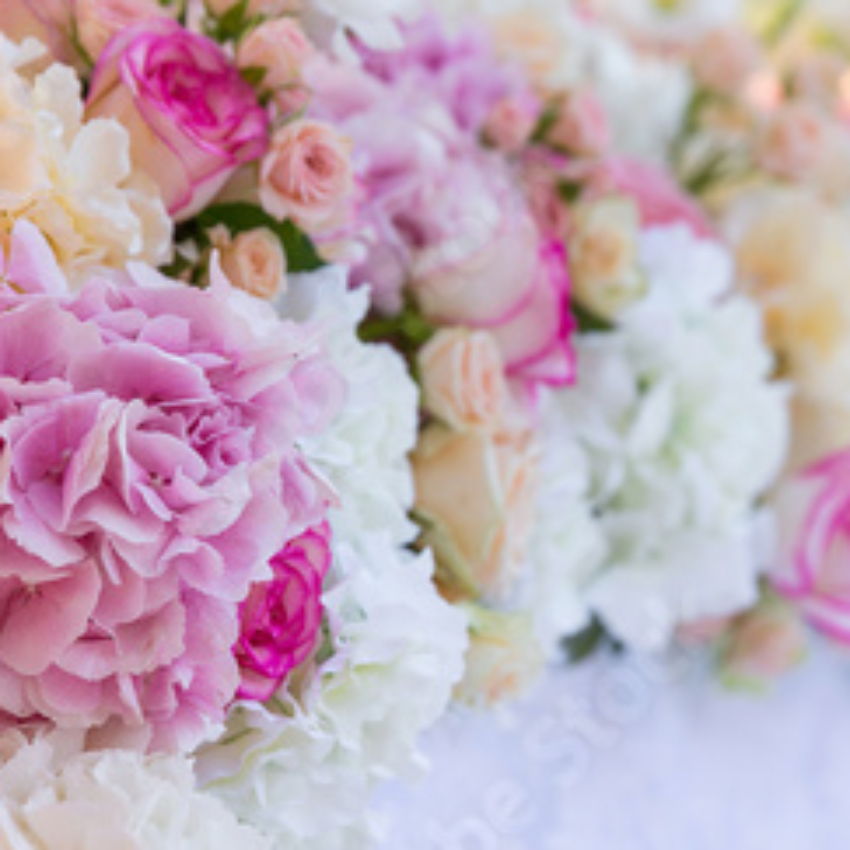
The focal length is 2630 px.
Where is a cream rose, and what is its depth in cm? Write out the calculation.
Position in the image: (477, 505)
Edges: (466, 431), (487, 596)
Span in pixels = √((487 - 466)² + (596 - 431)²) = 166 px
Real span ≈ 5.0 cm
Depth = focal length × real span / span in pixels = 2630 × 5.0 / 166 = 79.2 cm
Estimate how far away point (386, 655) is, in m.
0.716
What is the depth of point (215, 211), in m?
0.748
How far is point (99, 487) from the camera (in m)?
0.643
